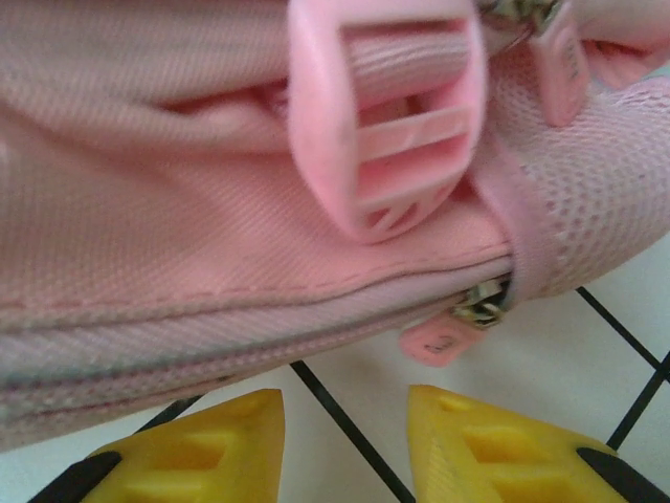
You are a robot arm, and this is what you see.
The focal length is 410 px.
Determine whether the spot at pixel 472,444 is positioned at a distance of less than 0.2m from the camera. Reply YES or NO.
YES
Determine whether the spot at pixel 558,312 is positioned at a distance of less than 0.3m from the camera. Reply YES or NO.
YES
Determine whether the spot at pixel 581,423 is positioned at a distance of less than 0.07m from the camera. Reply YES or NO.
NO
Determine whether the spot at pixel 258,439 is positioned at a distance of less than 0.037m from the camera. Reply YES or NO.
NO
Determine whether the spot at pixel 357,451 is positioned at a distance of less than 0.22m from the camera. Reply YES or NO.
YES
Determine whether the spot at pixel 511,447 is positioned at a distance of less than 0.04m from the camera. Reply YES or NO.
NO
